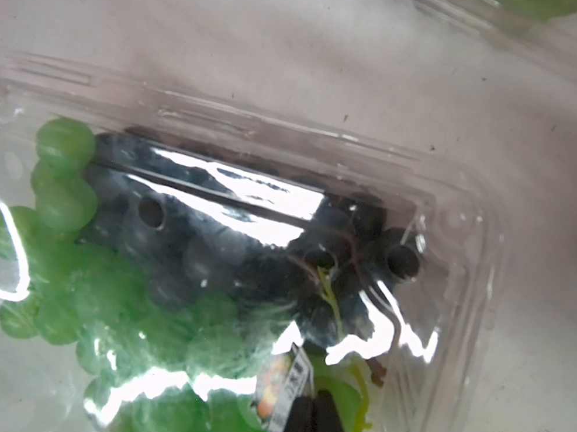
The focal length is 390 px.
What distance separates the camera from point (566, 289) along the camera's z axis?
142mm

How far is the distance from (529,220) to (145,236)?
0.459 feet

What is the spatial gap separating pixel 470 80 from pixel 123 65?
0.496ft

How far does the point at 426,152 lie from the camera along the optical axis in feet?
0.490

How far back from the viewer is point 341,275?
0.440 feet

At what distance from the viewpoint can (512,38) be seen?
0.136 meters

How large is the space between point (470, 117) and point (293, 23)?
0.261 feet

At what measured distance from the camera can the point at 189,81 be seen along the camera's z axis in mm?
174

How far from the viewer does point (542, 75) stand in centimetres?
13.5

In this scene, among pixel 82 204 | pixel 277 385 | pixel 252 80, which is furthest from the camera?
pixel 252 80

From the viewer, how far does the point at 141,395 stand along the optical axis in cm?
13.5

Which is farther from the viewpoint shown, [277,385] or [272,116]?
[272,116]

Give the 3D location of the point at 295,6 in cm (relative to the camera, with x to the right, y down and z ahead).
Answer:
(0.3, -8.1, 15.8)

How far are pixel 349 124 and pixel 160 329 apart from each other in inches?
3.87

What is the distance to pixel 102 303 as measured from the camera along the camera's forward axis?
0.139m

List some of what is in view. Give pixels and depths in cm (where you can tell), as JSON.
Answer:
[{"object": "small round sticker", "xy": [283, 383], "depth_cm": 12.3}, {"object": "green-and-dark grape box", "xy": [187, 291]}]

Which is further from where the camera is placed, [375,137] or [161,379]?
[375,137]
